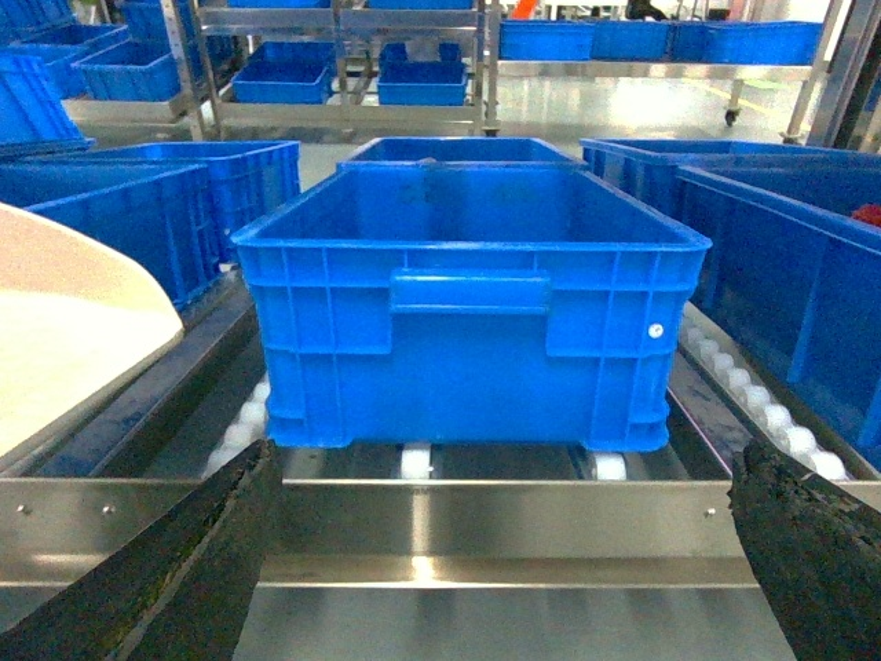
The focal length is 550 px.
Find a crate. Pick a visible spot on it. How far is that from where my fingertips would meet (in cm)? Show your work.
Where the fingertips would meet: at (501, 464), depth ≈ 10.1 cm
Crate: at (460, 303), depth ≈ 36.1 cm
Forward = object depth - fingertip depth = 36.1 - 10.1 = 26.0 cm
Right of the fingertips ≈ -0.3 cm
Down from the fingertips ≈ -4.6 cm
Total distance = sqrt(forward^2 + right^2 + down^2) = sqrt(26.0^2 + (-0.3)^2 + (-4.6)^2) = 26.4 cm
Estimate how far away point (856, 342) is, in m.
0.429
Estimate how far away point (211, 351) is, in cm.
56.0
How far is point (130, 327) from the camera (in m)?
0.274
